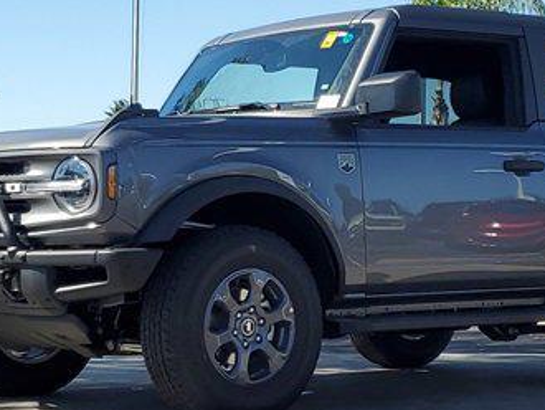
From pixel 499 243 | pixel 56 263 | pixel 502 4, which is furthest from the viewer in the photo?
pixel 502 4

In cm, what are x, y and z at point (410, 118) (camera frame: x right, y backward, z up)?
(78, -782, 49)

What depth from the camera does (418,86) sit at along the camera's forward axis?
23.2 ft

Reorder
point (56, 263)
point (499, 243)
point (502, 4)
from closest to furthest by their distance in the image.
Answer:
point (56, 263), point (499, 243), point (502, 4)

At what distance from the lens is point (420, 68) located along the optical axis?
8.19 metres

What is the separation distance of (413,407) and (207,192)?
195cm

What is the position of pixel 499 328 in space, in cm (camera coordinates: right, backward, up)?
(138, -845, -75)

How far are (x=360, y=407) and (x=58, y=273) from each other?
2035mm

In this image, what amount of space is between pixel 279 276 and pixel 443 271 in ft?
3.77

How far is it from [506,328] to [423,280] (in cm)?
119

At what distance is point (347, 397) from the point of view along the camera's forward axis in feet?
26.9

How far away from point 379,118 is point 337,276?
2.86 ft

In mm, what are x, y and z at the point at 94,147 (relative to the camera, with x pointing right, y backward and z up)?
(-834, -6528, 268)

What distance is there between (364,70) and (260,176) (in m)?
1.00

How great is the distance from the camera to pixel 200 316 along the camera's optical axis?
658 cm

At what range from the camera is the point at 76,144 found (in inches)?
260

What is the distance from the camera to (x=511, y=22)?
8.27 m

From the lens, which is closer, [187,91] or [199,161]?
[199,161]

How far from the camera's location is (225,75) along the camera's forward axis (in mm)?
8270

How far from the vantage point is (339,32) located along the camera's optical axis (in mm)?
7791

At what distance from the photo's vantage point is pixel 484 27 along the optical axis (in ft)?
26.6

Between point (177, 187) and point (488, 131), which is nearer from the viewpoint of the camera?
point (177, 187)

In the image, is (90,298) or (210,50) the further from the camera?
(210,50)
